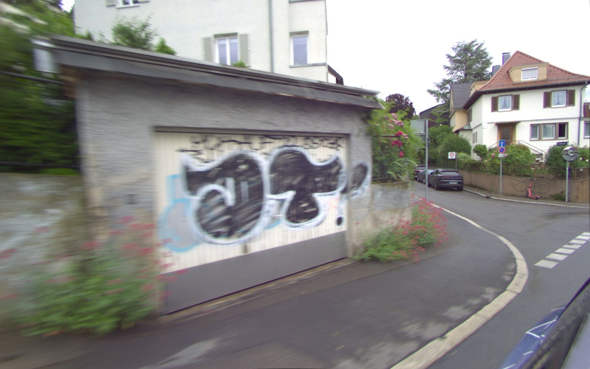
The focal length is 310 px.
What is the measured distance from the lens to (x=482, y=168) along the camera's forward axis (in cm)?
2416

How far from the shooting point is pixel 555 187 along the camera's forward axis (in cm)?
1851

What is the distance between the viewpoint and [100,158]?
3130mm

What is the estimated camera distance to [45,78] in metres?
3.09

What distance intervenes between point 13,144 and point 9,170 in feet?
1.04

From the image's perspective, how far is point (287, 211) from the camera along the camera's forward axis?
4.85 metres

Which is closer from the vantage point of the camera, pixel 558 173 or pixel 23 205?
pixel 23 205

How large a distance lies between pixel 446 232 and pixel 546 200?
47.9 ft

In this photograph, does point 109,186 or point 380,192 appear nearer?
point 109,186

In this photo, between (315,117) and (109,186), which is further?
(315,117)

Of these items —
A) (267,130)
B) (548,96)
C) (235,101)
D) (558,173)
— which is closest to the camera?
(235,101)

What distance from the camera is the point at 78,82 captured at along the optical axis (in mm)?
3001

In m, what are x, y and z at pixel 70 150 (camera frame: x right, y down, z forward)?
(-2.34, -0.31, 3.23)

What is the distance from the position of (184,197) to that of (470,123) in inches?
1586

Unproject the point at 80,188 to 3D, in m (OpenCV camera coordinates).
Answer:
(-2.19, 0.08, 3.16)

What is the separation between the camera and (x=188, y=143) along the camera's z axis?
152 inches

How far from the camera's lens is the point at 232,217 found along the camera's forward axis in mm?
4241

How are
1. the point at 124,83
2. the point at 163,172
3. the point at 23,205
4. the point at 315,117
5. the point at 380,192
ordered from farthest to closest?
1. the point at 380,192
2. the point at 315,117
3. the point at 163,172
4. the point at 124,83
5. the point at 23,205

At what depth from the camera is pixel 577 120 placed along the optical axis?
2693cm

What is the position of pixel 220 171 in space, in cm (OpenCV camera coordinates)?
(-95, -12, 410)

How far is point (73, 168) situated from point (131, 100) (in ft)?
3.10

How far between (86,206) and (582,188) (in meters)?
23.7

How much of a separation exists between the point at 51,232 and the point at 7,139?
3.04 feet
